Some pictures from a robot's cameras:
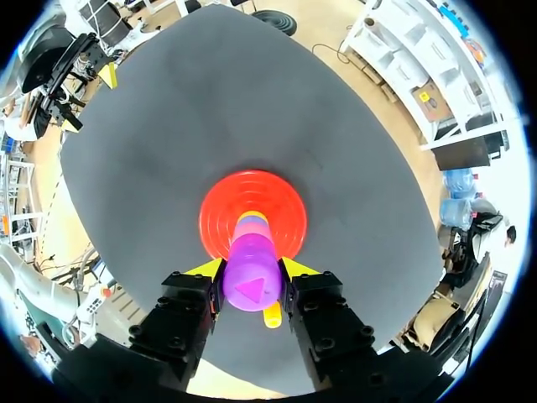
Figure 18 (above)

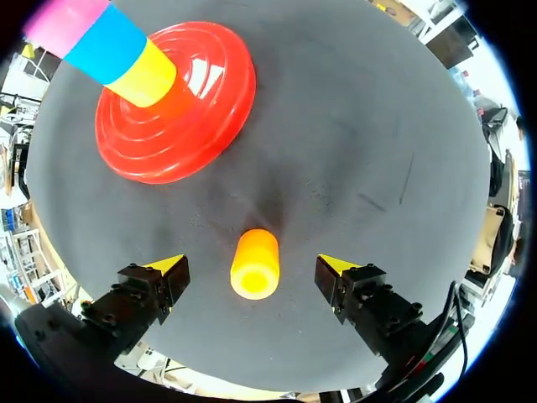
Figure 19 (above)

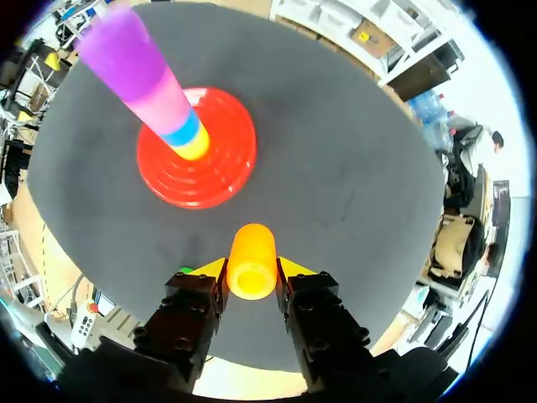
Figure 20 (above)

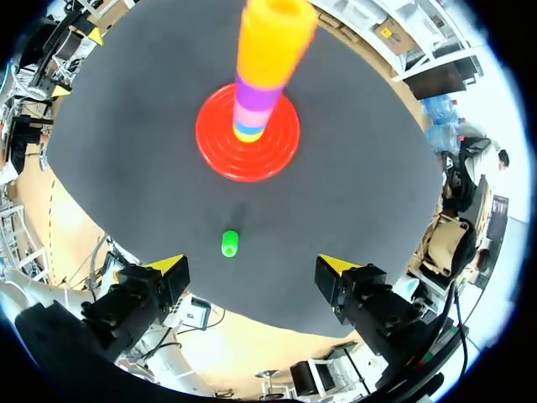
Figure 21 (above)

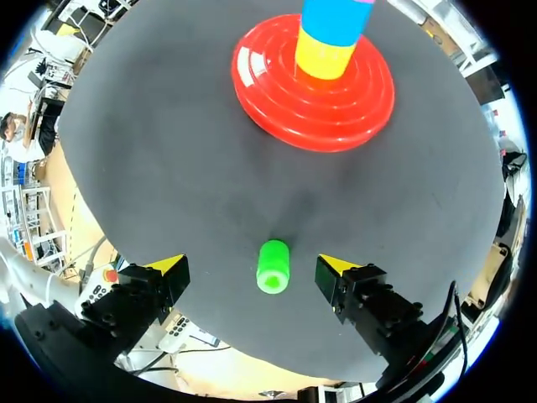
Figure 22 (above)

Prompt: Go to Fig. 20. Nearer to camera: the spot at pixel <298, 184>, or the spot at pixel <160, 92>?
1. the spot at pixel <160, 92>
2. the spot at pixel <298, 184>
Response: 1. the spot at pixel <160, 92>

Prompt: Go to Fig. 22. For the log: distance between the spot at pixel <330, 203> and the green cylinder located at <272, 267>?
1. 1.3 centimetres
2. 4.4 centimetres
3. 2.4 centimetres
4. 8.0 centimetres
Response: 4. 8.0 centimetres

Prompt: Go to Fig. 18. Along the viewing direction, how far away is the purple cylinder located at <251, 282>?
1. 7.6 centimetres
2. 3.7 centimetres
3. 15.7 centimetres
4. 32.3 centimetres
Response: 1. 7.6 centimetres

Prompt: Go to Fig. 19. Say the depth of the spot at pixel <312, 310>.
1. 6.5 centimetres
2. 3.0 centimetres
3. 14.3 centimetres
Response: 3. 14.3 centimetres

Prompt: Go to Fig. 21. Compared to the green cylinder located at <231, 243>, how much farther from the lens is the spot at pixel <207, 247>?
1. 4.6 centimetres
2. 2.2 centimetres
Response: 1. 4.6 centimetres

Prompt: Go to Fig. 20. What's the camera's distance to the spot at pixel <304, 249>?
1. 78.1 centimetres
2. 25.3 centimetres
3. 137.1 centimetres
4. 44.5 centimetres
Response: 2. 25.3 centimetres

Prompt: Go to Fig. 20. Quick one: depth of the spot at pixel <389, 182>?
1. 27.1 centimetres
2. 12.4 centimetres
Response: 1. 27.1 centimetres

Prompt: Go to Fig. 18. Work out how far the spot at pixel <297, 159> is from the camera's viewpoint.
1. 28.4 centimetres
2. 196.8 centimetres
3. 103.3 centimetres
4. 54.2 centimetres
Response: 1. 28.4 centimetres

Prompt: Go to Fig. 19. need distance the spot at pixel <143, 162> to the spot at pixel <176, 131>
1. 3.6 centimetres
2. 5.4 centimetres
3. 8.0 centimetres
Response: 1. 3.6 centimetres

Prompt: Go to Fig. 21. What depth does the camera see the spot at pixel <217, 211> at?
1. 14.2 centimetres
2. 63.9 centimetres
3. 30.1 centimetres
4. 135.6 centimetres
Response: 3. 30.1 centimetres

